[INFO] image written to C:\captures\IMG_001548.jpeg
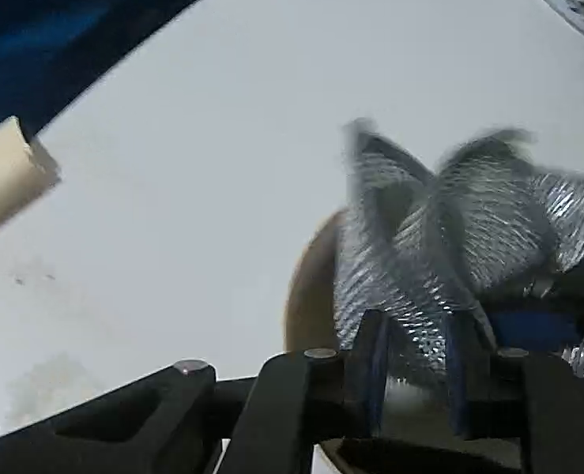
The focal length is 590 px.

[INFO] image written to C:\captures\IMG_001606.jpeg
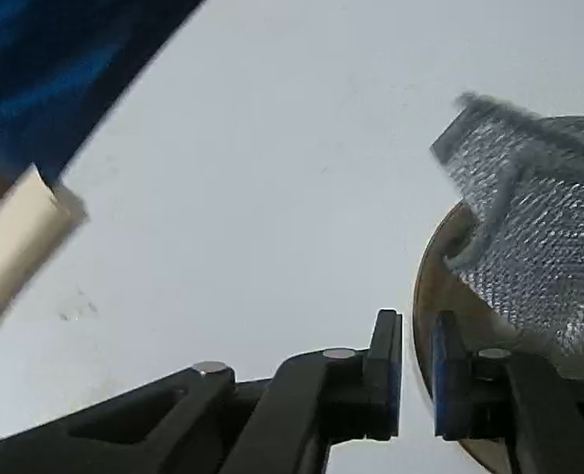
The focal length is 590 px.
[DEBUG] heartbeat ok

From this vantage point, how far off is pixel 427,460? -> 8.3 inches.
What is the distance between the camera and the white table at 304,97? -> 10.5 inches.
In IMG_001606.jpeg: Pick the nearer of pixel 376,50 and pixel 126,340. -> Pixel 126,340.
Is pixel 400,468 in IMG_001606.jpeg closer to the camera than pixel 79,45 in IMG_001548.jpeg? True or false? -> True.
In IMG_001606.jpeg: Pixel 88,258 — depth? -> 9.0 inches.
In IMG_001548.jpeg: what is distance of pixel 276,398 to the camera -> 3.4 inches.
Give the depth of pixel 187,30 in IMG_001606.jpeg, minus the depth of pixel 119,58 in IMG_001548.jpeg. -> -5.7 inches.
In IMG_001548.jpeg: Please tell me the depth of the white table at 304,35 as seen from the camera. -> 11.3 inches.
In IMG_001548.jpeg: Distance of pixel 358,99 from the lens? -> 11.1 inches.
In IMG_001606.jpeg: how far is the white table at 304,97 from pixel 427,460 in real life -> 6.6 inches.
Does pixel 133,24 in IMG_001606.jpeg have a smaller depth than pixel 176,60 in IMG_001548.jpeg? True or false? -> False.
